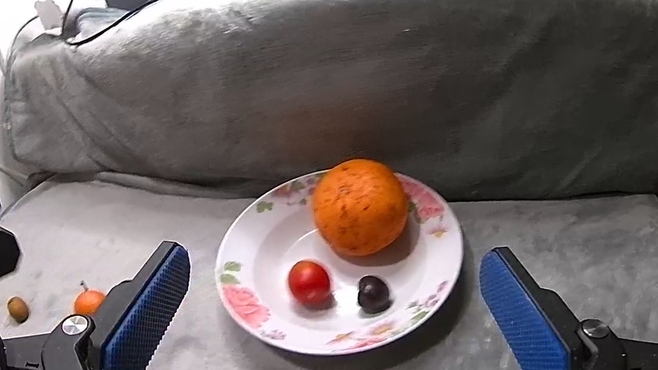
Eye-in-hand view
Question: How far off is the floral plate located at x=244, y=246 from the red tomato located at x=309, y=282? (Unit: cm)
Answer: around 7.1 cm

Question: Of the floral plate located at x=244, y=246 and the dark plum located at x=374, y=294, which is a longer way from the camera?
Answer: the floral plate

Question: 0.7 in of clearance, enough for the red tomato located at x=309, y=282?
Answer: no

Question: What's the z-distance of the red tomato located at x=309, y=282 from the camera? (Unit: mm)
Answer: around 240 mm

